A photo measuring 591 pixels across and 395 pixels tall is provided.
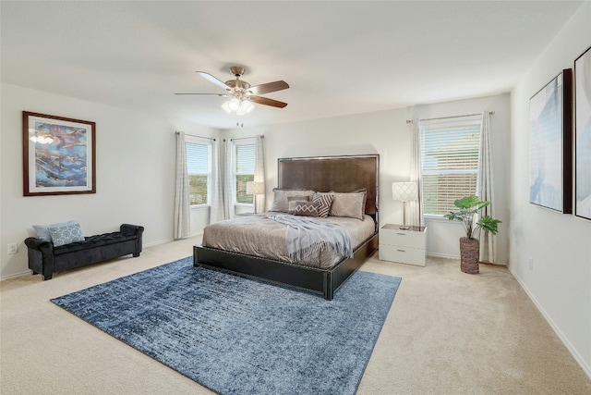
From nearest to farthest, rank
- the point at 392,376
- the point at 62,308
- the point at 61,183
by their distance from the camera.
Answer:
the point at 392,376, the point at 62,308, the point at 61,183

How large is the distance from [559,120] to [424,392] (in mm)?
2384

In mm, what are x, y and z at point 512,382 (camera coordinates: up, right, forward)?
(-1202, 1416, 1798)

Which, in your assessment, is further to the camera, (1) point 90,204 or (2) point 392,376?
(1) point 90,204

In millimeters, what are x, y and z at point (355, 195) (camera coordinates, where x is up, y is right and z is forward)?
(32, 1064, 4855)

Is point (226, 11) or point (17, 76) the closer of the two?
point (226, 11)

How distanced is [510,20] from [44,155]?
575cm

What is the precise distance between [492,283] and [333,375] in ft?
9.08

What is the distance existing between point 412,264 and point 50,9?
4.86 m

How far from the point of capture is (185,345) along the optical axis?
2.20 m

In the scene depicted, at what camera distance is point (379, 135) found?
5.06 meters

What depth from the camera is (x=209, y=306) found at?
2865mm

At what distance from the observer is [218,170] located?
6852 mm

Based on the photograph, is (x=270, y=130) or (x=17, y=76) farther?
(x=270, y=130)

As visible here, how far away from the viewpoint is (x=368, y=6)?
6.63 feet

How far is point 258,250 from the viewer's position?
139 inches

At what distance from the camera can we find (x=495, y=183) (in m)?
4.22

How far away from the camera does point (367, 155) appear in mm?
5125

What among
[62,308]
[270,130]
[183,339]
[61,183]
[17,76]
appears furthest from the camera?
[270,130]

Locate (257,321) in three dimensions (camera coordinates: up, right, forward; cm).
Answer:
(-115, -36, 256)

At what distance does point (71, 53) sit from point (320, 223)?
3388 mm

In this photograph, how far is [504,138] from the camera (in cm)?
414

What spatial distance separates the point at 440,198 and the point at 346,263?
2344mm
